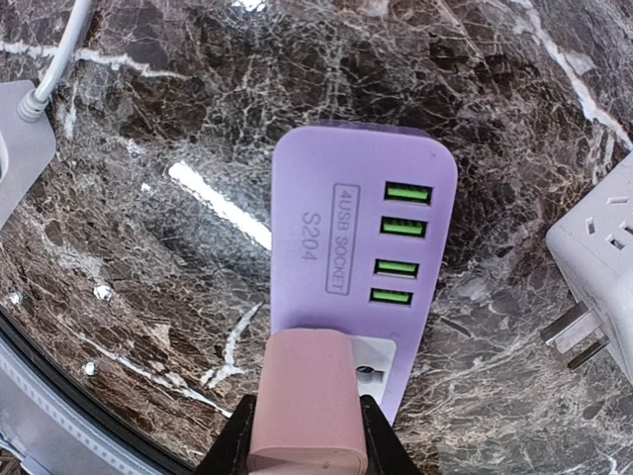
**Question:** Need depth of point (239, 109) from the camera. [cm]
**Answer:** About 11.3 cm.

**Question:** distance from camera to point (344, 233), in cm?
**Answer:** Point (344, 233) sits about 8.8 cm away.

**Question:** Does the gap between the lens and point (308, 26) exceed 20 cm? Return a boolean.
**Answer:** false

